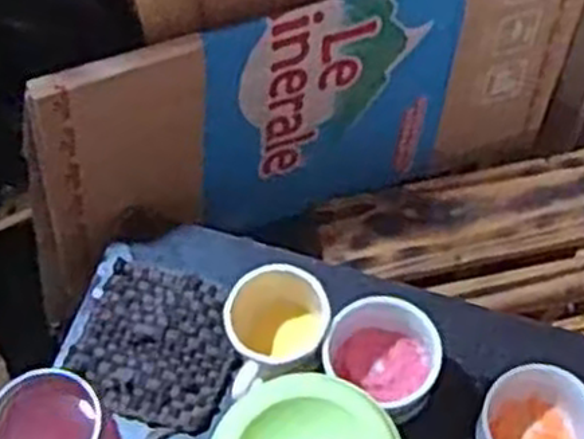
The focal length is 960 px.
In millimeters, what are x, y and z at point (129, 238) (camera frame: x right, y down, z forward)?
(-144, 17, 857)

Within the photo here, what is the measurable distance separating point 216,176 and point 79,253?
5.44 inches

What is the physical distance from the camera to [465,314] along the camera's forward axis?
2.653 ft

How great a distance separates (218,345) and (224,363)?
1.5 cm

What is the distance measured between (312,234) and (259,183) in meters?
0.095

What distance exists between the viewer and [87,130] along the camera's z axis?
0.753 meters

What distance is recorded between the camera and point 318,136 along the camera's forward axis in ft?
2.940

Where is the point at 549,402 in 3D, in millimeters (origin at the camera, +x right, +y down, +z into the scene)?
(199, 141, 732)

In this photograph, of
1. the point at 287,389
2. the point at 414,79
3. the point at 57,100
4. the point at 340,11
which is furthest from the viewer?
the point at 414,79

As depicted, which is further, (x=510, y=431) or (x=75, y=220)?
(x=75, y=220)

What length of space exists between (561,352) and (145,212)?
14.91 inches

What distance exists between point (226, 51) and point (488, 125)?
353mm

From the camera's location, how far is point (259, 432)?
0.541 m

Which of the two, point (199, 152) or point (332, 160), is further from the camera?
point (332, 160)

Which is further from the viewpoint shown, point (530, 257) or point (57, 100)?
point (530, 257)

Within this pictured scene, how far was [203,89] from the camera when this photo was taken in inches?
30.98

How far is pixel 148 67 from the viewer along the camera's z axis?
2.447ft

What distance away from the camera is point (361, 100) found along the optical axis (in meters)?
0.884

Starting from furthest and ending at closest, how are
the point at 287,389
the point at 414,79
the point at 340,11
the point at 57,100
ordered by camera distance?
the point at 414,79 > the point at 340,11 > the point at 57,100 > the point at 287,389

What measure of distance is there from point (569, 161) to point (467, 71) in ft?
0.487

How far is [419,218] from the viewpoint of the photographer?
95.3 centimetres

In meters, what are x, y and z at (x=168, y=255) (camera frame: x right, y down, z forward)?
(-0.104, 0.031, 0.817)

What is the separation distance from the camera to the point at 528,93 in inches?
38.97
